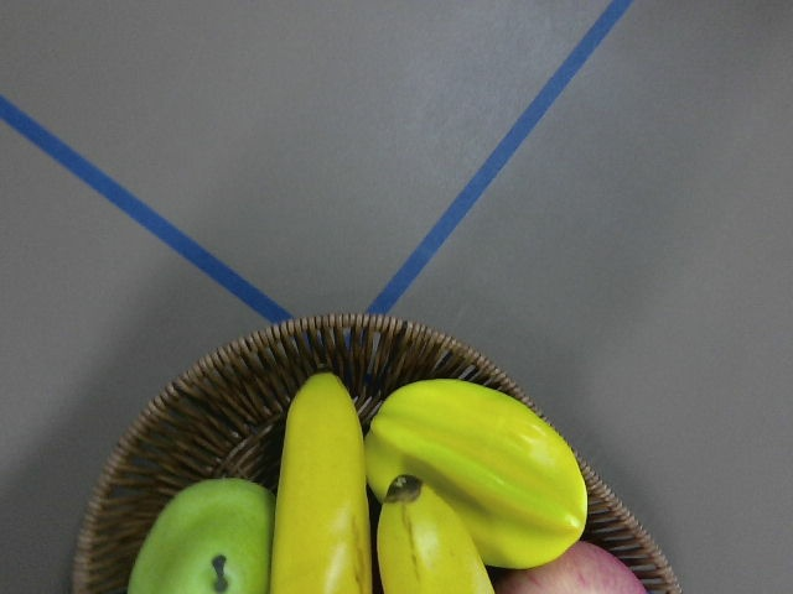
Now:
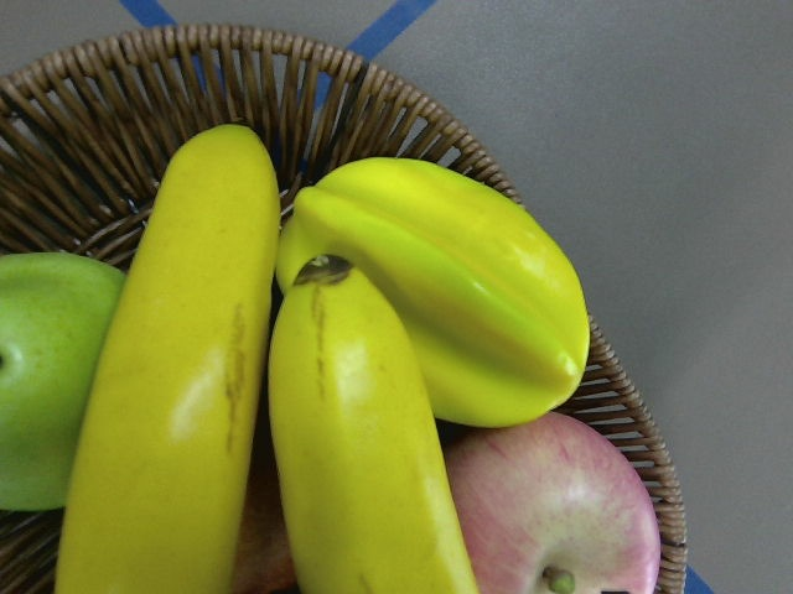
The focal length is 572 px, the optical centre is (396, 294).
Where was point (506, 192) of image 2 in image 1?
[513, 391]
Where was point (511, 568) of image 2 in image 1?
out of view
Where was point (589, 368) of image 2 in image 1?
[594, 503]
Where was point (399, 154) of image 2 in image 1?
[433, 370]
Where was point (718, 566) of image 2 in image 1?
out of view
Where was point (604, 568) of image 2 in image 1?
out of view
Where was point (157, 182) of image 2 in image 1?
[269, 410]
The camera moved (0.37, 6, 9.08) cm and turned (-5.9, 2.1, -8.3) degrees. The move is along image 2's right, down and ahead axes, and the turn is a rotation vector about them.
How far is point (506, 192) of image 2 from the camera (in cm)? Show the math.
In image 1: (513, 391)
Lens distortion: small
With the camera's turn undone = (513, 391) rotated by (5.9, -2.1, 8.3) degrees = (479, 345)
Shift in y = 345 − 192 = 153 px
Pixels from centre = 345 − 294 = 51 px
Depth = (focal length × move down − pixels from centre × move ahead) ÷ shift = (572 × 6 − 51 × 9.08) ÷ 153 = (3432 − 463.08) ÷ 153 = 2968.92 ÷ 153 = 19.4 cm
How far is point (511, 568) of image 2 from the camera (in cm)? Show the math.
In image 1: out of view, so can't triangulate
Estimated depth ≈ 16.0 cm
